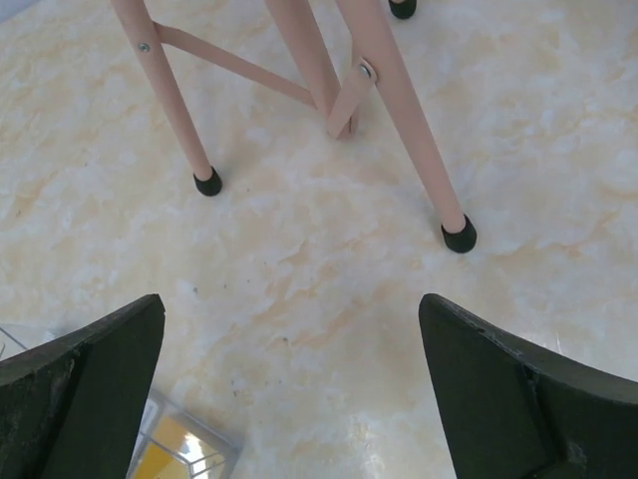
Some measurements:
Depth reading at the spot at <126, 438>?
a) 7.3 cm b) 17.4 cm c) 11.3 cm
c) 11.3 cm
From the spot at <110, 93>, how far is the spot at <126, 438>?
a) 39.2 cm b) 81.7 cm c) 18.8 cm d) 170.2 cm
a) 39.2 cm
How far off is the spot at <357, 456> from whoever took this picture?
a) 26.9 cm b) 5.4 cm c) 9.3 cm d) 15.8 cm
a) 26.9 cm
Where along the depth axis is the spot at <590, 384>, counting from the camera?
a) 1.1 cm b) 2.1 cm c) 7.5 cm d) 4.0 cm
c) 7.5 cm
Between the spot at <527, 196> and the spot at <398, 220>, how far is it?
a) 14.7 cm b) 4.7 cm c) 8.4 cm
c) 8.4 cm
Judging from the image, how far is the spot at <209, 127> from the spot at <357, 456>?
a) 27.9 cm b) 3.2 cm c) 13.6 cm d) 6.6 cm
a) 27.9 cm
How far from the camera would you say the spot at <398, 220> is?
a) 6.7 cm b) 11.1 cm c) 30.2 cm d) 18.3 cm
c) 30.2 cm
